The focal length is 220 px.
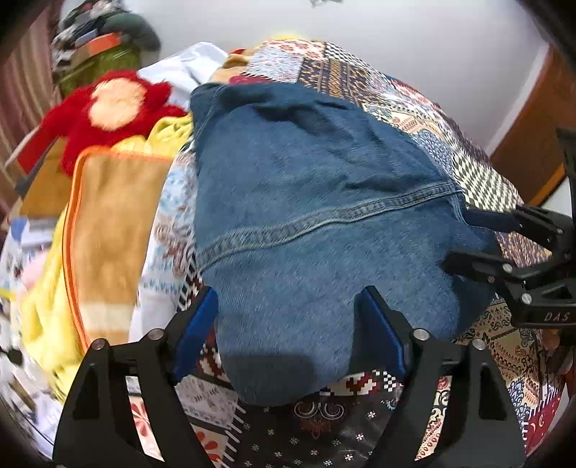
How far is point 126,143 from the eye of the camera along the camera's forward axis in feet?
0.753

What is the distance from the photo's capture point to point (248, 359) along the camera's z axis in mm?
109

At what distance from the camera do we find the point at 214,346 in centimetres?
17.0

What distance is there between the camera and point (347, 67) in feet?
1.511

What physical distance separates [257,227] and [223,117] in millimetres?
115

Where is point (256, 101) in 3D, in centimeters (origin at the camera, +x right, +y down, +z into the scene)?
(-2.8, -11.3, 16.6)

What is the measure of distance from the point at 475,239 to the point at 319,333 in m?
0.143

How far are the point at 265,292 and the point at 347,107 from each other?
0.173 metres

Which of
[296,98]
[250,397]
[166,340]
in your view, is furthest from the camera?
[296,98]

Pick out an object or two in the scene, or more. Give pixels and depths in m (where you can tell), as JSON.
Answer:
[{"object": "red plush toy", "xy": [111, 108]}, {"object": "patterned bedspread", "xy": [414, 108], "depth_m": 0.351}, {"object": "blue denim garment", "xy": [316, 201], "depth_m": 0.150}]

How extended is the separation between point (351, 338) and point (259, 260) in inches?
2.72

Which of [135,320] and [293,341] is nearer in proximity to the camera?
[293,341]

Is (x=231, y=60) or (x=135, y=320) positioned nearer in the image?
(x=135, y=320)

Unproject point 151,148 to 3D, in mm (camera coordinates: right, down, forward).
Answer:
(-156, -94, 204)

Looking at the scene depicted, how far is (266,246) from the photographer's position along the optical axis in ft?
0.431

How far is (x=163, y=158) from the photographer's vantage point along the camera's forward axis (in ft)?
0.617

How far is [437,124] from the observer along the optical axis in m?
0.345

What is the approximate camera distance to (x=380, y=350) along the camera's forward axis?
80 mm
